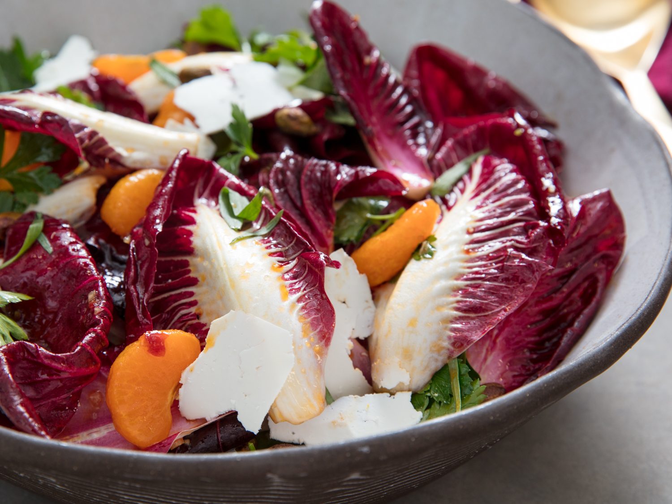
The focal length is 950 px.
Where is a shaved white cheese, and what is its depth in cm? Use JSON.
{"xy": [351, 420], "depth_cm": 28.3}
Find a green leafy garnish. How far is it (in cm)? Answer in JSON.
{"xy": [450, 390], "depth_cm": 29.8}
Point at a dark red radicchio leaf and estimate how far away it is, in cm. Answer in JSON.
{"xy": [228, 276], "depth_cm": 29.4}
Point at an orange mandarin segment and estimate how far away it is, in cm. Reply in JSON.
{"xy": [148, 384], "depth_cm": 27.5}
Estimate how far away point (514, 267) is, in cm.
30.6
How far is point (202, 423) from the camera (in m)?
0.282
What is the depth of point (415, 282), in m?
0.310
